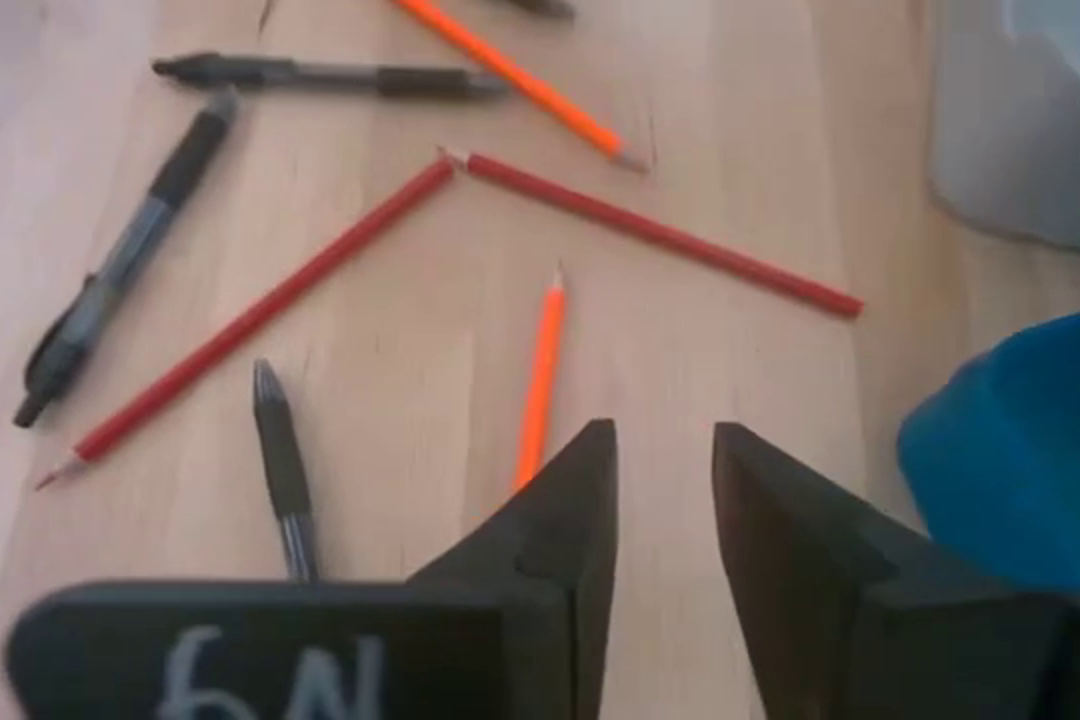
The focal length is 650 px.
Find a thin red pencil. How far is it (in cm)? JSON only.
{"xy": [429, 181], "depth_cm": 25.0}
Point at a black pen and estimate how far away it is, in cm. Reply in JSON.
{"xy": [283, 459], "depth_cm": 21.0}
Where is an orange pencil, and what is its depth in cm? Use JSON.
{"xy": [571, 109], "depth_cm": 26.2}
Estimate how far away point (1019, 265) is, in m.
0.26
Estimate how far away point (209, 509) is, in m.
0.21
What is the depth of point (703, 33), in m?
0.29
